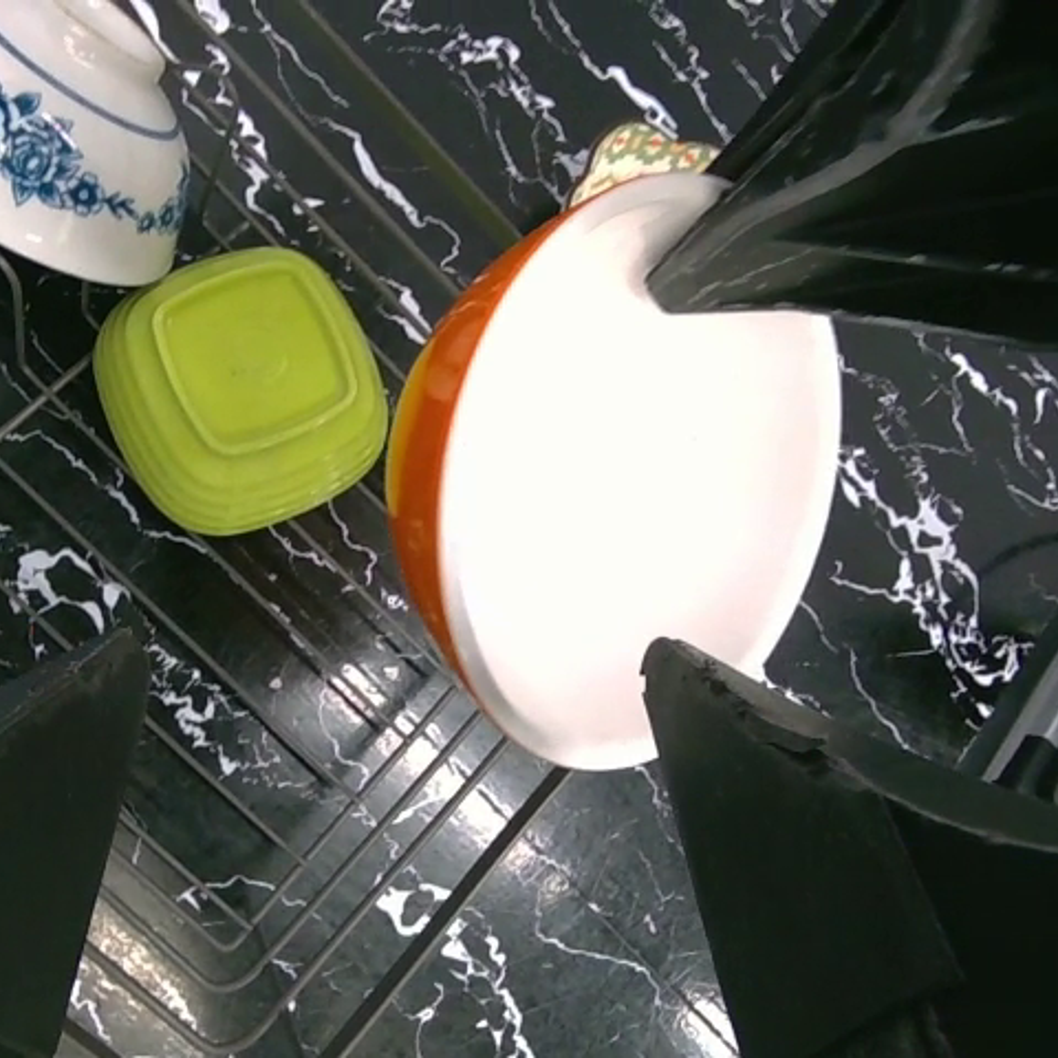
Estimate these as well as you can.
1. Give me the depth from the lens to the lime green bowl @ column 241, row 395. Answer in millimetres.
290 millimetres
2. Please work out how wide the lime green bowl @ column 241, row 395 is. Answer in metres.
0.096 metres
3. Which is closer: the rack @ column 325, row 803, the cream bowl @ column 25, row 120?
the cream bowl
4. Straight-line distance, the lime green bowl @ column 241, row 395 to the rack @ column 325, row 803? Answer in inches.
6.7 inches
